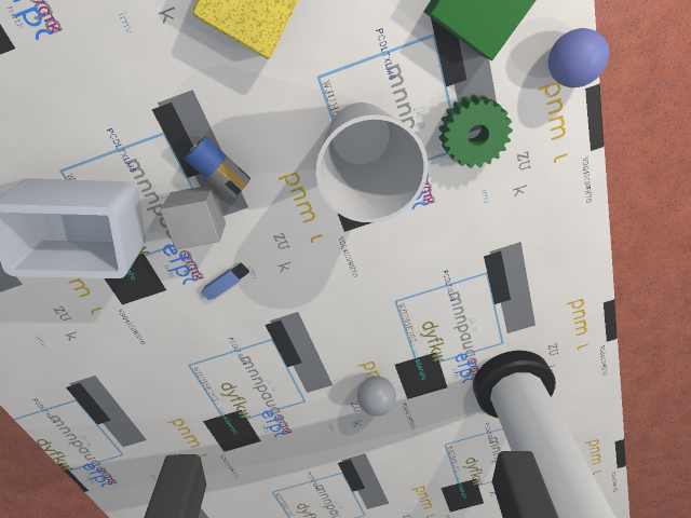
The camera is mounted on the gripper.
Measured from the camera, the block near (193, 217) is 41 cm away.
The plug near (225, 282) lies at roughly 48 cm from the camera.
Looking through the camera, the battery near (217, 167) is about 41 cm away.
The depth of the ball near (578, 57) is 37 cm.
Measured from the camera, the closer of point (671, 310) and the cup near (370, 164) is the cup near (370, 164).
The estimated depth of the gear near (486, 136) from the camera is 42 cm.
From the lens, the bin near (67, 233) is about 45 cm away.
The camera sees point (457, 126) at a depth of 41 cm.
